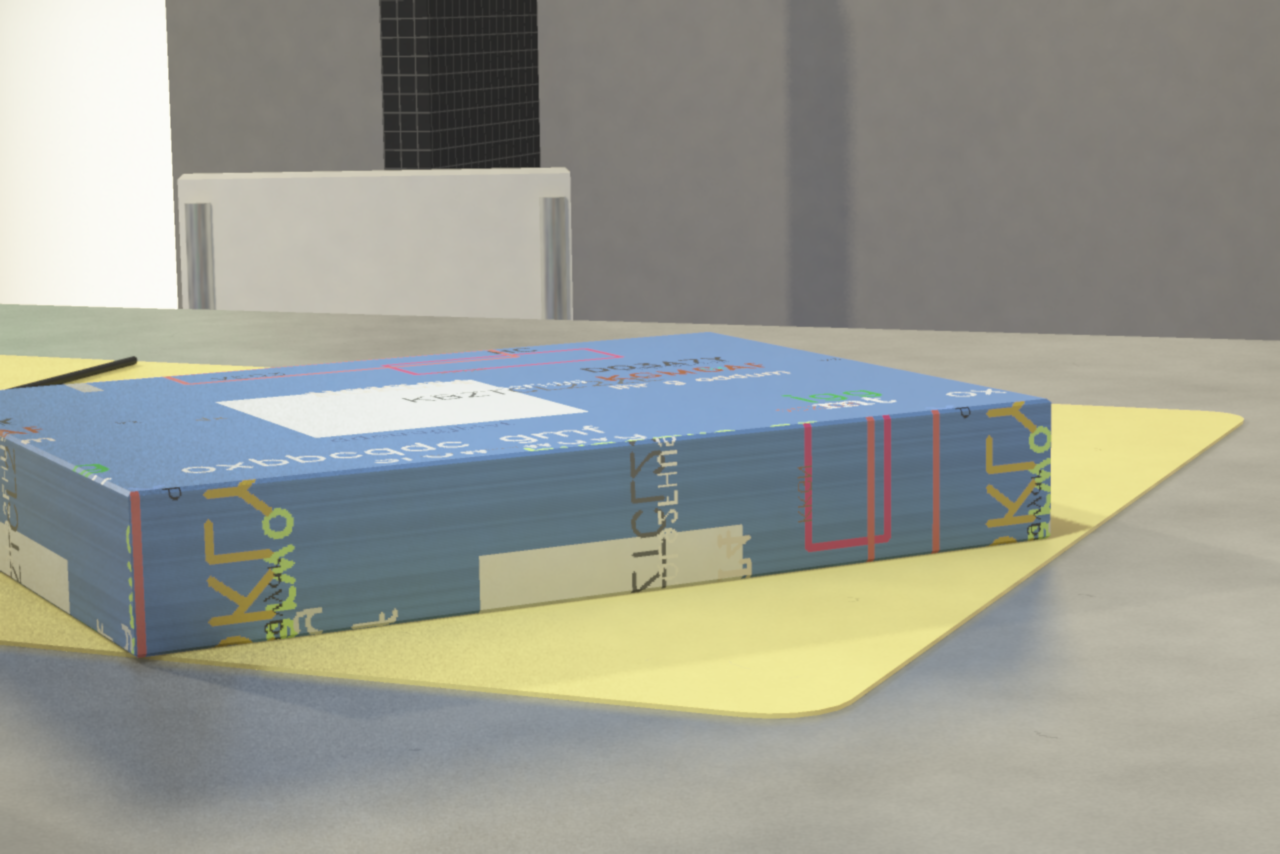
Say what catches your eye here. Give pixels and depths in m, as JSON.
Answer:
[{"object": "box", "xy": [493, 483], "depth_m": 0.550}]

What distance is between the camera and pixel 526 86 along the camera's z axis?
154.09 inches

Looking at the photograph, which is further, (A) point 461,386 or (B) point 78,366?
(B) point 78,366

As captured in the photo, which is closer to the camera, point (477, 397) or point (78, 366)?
point (477, 397)

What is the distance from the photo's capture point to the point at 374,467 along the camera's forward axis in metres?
0.538

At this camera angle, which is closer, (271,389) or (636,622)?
(636,622)

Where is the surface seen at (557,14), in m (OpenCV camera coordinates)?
(-0.164, -0.822, 5.487)

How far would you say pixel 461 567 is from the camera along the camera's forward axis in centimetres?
54.9

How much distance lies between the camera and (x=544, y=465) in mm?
555

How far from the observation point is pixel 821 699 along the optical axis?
0.482m

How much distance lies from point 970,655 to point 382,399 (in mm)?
172

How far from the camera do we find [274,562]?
53.0 cm

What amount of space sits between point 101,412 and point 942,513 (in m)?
0.188

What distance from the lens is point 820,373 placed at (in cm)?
66.1

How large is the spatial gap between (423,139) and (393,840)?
325.4 centimetres

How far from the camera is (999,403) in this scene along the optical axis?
60.9 centimetres

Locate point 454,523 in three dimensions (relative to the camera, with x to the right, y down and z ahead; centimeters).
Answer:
(-3.7, 1.9, 54.7)

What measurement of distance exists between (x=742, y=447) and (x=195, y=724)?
0.149 m
